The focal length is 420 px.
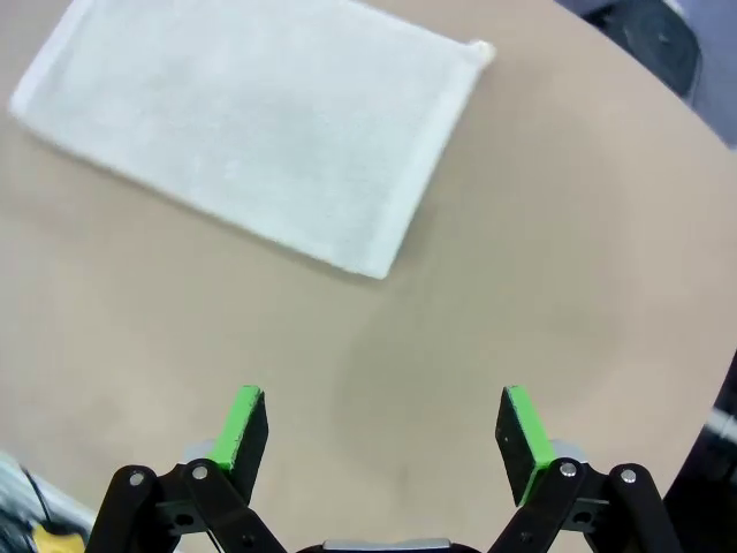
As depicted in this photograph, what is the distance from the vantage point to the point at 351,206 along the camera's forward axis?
283 millimetres

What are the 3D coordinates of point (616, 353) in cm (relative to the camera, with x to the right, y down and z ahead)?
(21.8, 5.9, 32.1)

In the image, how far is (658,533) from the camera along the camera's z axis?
2.49 inches

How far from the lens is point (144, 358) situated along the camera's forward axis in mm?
285

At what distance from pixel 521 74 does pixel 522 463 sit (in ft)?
0.940

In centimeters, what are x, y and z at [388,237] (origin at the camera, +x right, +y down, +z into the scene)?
(1.3, -3.3, 28.8)

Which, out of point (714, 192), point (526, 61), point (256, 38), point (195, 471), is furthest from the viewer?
point (714, 192)

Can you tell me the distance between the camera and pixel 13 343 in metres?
0.272

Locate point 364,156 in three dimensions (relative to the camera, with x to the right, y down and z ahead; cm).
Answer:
(-0.4, -9.0, 27.8)

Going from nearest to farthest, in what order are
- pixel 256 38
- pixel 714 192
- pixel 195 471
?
pixel 195 471 < pixel 256 38 < pixel 714 192

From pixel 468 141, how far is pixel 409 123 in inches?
1.76

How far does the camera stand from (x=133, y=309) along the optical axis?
27.9cm

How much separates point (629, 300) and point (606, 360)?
2.21 inches

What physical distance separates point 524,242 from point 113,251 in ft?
1.017

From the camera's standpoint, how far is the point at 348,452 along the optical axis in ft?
1.019

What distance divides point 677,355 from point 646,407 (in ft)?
0.199

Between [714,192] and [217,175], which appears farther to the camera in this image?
[714,192]

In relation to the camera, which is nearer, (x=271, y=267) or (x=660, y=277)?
(x=271, y=267)

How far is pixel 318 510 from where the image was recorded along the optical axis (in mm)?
317

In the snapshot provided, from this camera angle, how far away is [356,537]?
0.325 meters

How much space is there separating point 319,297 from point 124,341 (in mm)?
158

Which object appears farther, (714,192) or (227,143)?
(714,192)

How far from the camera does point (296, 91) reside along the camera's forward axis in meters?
0.267
